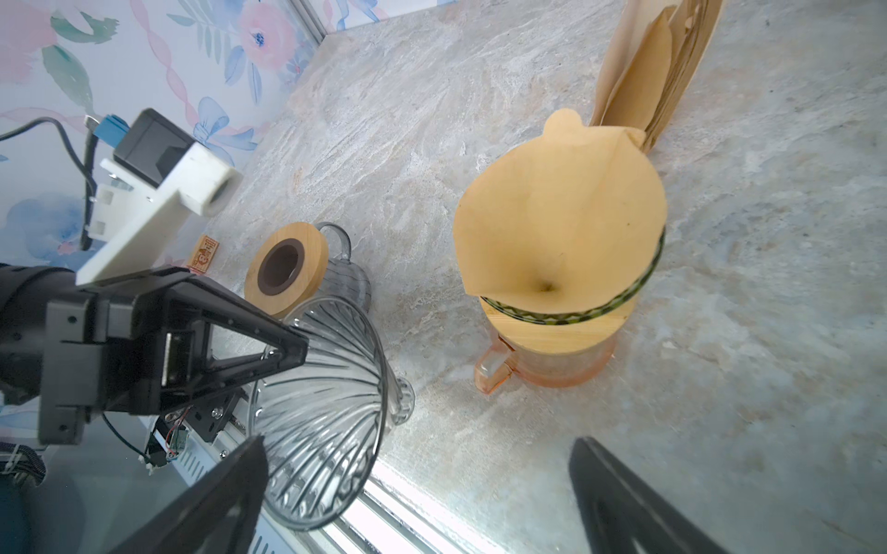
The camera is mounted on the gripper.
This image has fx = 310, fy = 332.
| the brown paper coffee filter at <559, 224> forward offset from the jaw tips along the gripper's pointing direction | 0.121 meters. |
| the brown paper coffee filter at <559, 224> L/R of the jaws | Right. |
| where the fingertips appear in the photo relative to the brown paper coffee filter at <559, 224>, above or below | Below. |
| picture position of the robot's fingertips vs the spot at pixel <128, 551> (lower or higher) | Higher. |
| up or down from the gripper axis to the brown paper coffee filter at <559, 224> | Up. |
